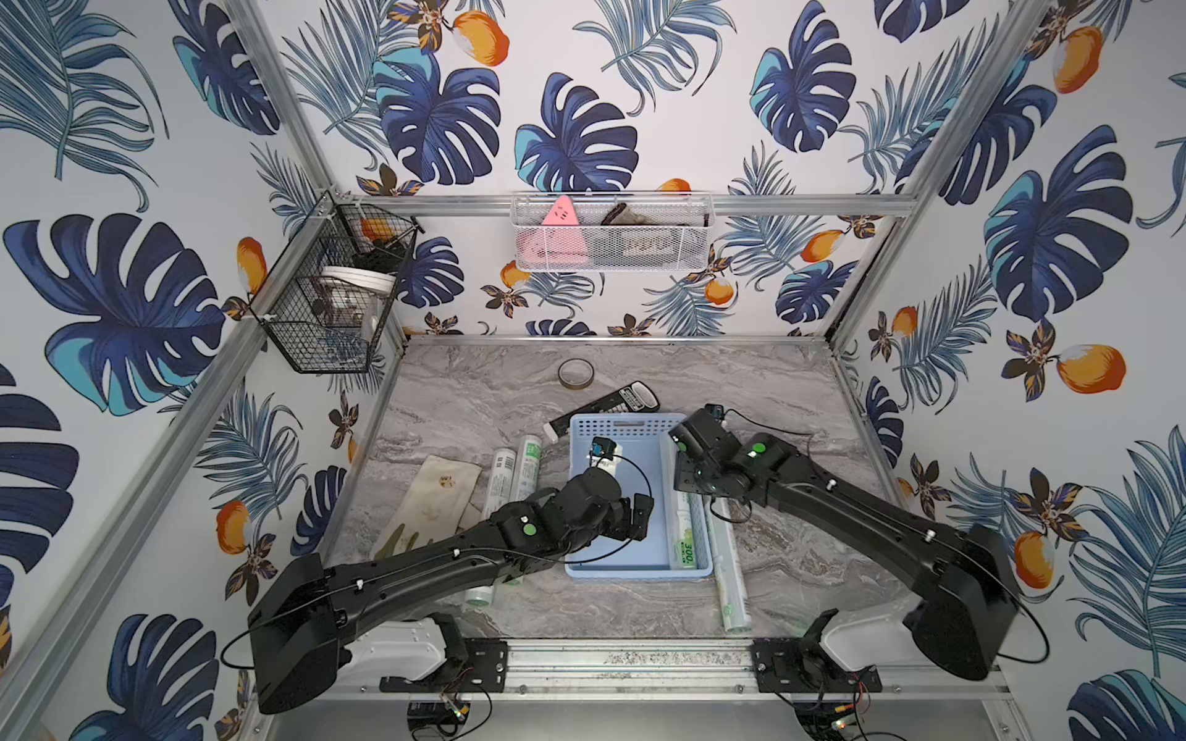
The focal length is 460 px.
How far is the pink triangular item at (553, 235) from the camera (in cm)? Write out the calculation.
Edges: (553, 203), (553, 267)
True span ≈ 12.2 cm
Apparent span = 267 − 203 = 64 px
Depth = focal length × true span / apparent span = 460 × 12.2 / 64 = 87.7 cm
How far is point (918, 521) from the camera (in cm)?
46.5
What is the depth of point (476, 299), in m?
1.194
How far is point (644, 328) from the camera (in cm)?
126.2
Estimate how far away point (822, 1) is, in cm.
71.8
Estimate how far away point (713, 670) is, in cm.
76.8
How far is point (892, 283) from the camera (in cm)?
107.3
